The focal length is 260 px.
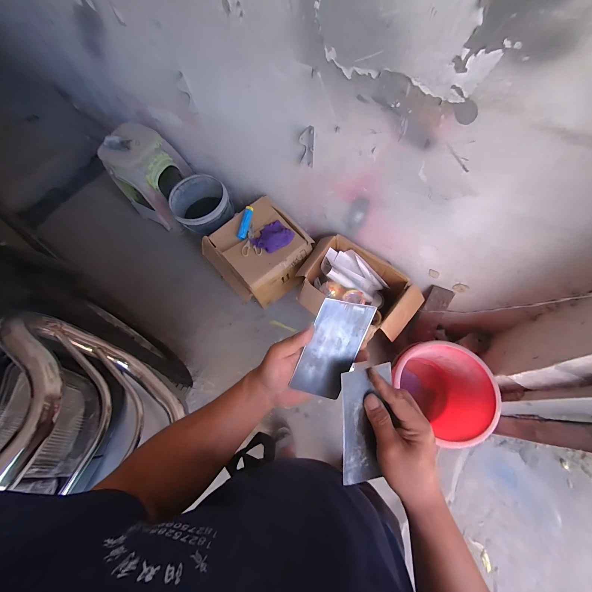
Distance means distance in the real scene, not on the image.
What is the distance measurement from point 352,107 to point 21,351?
92.5cm

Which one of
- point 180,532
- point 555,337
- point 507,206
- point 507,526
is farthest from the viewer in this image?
point 507,526

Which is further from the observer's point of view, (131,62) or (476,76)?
(131,62)

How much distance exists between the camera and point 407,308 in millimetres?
1080

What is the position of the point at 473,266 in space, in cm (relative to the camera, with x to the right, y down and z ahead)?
(65.6, -10.8, 94.5)

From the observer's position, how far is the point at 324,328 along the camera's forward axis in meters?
0.331

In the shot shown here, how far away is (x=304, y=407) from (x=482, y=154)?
119.0cm

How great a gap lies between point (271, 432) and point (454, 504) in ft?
2.750

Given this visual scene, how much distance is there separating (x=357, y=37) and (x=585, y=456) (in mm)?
2092

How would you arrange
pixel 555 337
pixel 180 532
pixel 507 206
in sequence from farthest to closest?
pixel 555 337 → pixel 507 206 → pixel 180 532

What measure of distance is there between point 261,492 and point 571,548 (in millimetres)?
1756

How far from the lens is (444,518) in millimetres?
260

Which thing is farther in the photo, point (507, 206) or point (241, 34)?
point (241, 34)

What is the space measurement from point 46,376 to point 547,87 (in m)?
0.988

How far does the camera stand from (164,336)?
1.395 m

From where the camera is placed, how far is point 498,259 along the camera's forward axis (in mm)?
857

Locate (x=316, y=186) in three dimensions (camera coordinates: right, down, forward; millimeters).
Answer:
(88, -474, 1113)

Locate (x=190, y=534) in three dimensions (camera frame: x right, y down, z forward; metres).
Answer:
(-0.083, 0.189, 0.203)

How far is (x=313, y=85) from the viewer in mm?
773

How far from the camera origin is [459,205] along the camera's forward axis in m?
0.768

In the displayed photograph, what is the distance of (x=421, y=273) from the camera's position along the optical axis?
3.695 feet

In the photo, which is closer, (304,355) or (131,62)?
(304,355)

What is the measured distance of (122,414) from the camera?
0.570m
